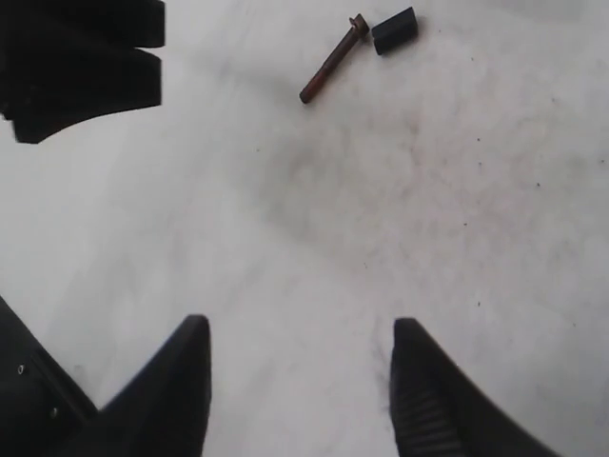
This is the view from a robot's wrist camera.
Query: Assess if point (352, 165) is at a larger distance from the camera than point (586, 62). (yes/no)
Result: yes
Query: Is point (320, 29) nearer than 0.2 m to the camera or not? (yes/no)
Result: no
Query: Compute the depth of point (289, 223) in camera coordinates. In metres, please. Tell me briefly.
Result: Roughly 0.354 m from the viewpoint.
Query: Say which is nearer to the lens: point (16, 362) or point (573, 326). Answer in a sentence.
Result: Point (573, 326) is nearer.
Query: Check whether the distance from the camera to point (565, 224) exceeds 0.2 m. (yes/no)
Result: yes
